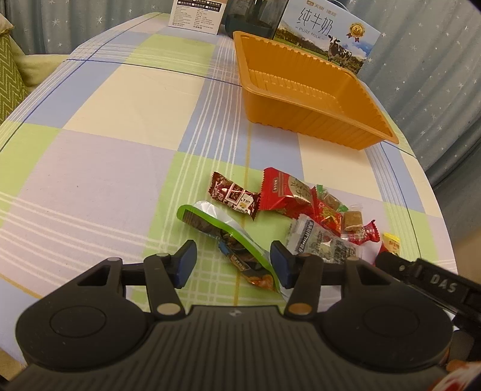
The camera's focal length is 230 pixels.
- true width of the red packet at 284,194: 4.9 cm
- camera depth of the red packet at 284,194: 19.2 cm
- distance from camera to the orange tray: 37.6 cm
